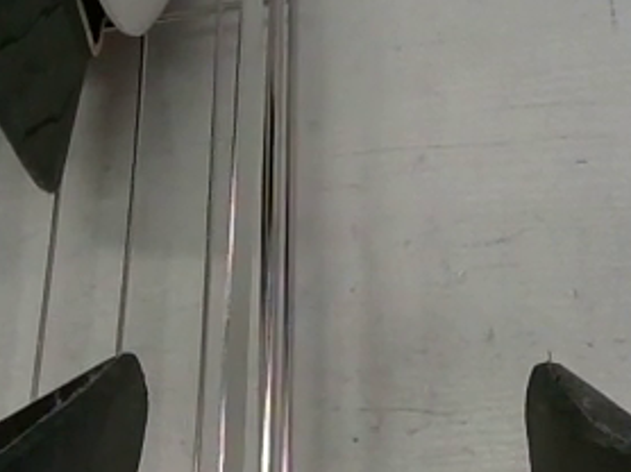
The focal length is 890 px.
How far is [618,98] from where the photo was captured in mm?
308

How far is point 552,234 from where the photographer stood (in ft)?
0.97

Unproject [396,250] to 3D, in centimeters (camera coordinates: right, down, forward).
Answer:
(2.8, 0.5, 30.8)

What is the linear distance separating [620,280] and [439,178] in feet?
0.24

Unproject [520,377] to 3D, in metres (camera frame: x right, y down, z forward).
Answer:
(0.066, 0.046, 0.280)

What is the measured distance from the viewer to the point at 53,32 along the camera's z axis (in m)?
0.27

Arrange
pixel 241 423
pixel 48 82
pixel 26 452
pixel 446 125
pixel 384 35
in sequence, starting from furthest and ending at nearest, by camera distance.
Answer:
pixel 384 35 > pixel 446 125 > pixel 241 423 > pixel 48 82 > pixel 26 452

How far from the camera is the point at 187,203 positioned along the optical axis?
0.34 m

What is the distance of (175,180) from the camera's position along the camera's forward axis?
0.34 metres

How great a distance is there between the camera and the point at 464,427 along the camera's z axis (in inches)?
10.97

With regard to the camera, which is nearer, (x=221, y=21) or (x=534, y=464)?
(x=534, y=464)

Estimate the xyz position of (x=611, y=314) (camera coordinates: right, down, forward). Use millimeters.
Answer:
(95, 25, 280)

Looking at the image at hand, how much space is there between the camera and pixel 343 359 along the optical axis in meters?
0.30

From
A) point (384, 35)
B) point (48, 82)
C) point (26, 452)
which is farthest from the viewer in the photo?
point (384, 35)

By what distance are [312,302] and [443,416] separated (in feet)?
0.20

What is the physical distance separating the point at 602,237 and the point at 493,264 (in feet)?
0.12

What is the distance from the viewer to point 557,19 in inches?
12.84

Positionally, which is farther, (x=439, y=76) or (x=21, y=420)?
(x=439, y=76)

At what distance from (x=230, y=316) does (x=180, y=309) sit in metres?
0.02

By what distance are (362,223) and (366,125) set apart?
0.04 metres

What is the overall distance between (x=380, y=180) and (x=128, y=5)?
0.10 meters

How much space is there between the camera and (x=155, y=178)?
0.35 meters

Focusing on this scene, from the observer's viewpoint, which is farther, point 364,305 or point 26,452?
point 364,305
